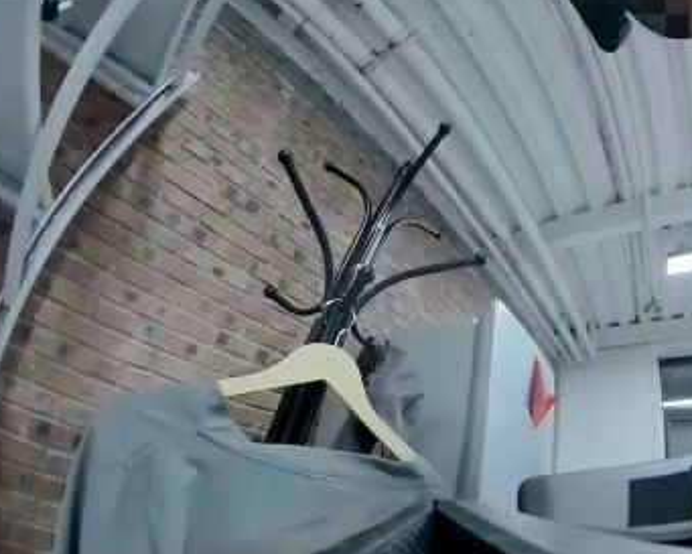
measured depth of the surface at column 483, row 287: 190.7 cm
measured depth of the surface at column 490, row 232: 172.4 cm
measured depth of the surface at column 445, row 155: 138.8 cm
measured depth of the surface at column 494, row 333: 56.3 cm
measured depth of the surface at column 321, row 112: 132.4 cm
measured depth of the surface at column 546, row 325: 222.7 cm
